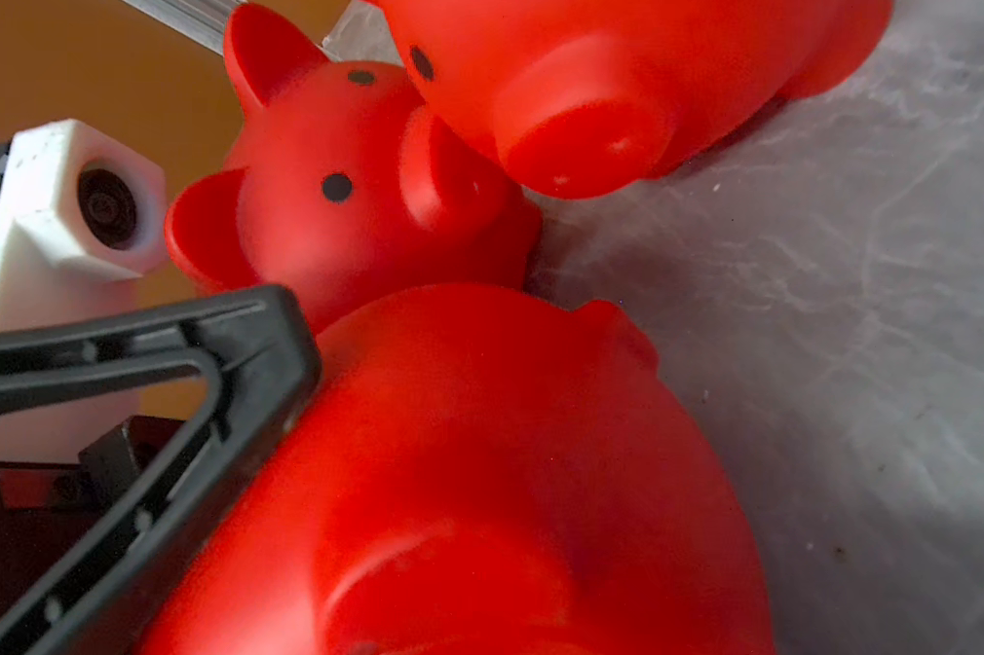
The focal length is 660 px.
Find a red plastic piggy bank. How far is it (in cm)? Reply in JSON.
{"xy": [351, 203], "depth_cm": 16.9}
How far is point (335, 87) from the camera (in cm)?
18.3
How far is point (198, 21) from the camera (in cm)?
65.7
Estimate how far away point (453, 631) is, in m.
0.07
